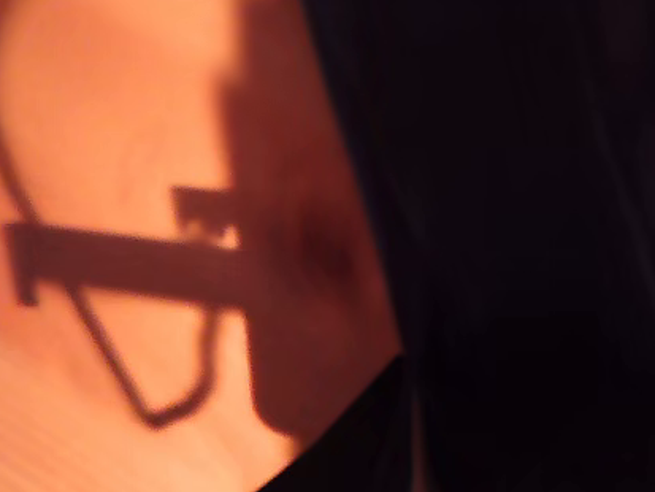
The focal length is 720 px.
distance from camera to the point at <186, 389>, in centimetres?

approx. 15.8 cm

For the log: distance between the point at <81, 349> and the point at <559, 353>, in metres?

approx. 0.101 m

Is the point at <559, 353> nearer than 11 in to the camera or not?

yes

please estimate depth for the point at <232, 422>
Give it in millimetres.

approx. 157 mm

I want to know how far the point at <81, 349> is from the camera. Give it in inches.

approx. 6.4 in

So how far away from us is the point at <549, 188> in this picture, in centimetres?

approx. 11.4 cm

